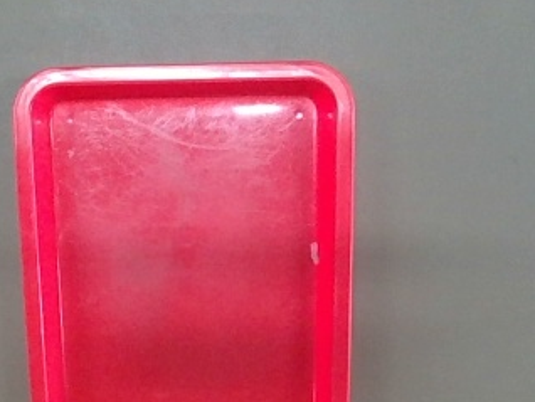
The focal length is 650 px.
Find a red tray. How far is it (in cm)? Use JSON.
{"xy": [180, 84], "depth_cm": 51.4}
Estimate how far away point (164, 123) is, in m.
0.534
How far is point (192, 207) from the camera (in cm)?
54.5
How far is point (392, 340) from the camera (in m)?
0.560
